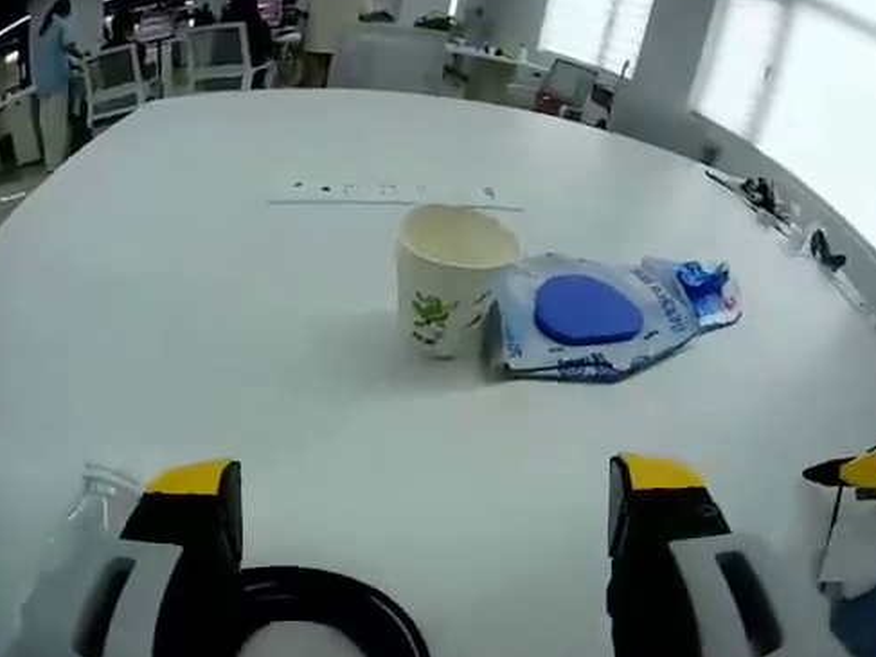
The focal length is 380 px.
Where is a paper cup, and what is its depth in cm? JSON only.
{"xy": [452, 247], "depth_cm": 23.7}
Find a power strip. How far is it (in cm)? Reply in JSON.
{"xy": [491, 197], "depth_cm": 44.7}
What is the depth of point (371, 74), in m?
1.319
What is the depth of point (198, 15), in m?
2.058
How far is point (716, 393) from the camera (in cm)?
25.6
